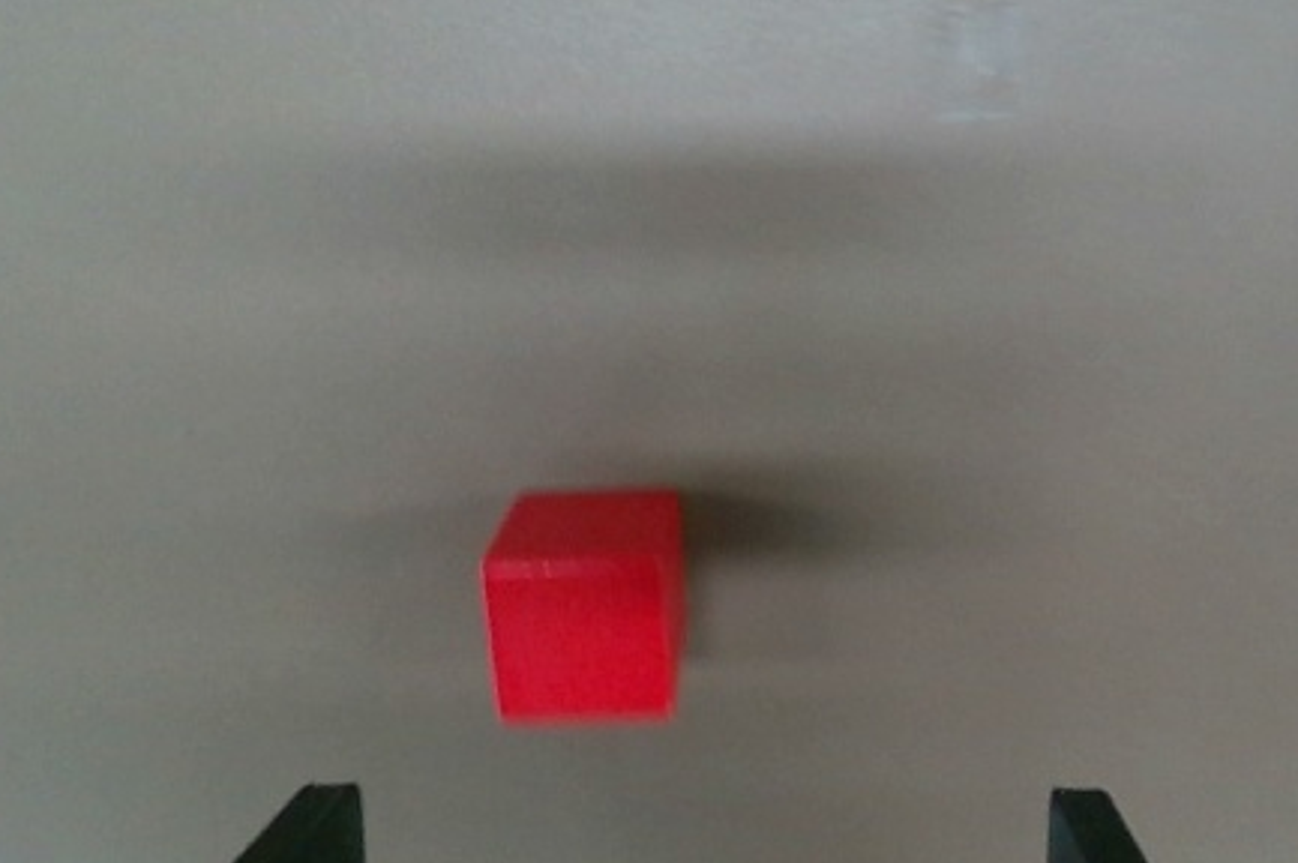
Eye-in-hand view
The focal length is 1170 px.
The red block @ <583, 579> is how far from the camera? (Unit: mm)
307 mm
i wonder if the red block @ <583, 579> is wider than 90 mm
No
